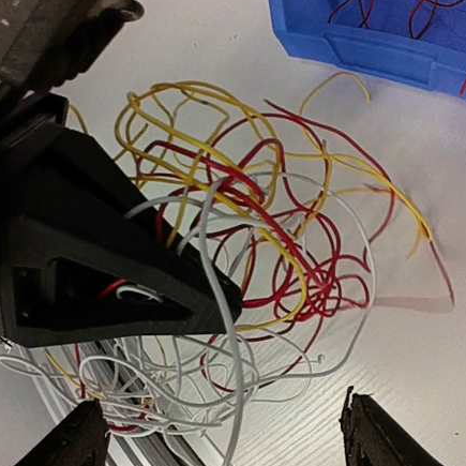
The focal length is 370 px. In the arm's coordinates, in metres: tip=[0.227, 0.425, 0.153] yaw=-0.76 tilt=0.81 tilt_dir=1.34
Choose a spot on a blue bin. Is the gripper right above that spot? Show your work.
Blue bin: pixel (437, 62)
Where the gripper would land: (334, 355)
Offset right in the image ≈ 0.089 m
Offset up in the image ≈ 0.162 m
Image right, in the arm's axes = (cos(yaw), sin(yaw)) = (cos(-0.76), sin(-0.76)) = (0.725, -0.689)
Image up, in the arm's axes = (-sin(yaw), cos(yaw)) = (0.689, 0.725)
Move = offset right × image right + offset up × image up = 0.089 × (0.725, -0.689) + 0.162 × (0.689, 0.725) = (0.176, 0.056) m
Goal = tip + move = (0.227, 0.425) + (0.176, 0.056) = (0.403, 0.481) m
Distance to move = √(0.176² + 0.056²) = 0.185 m
Lined up (within 0.02 m)? 0.185 ≥ 0.02, so no
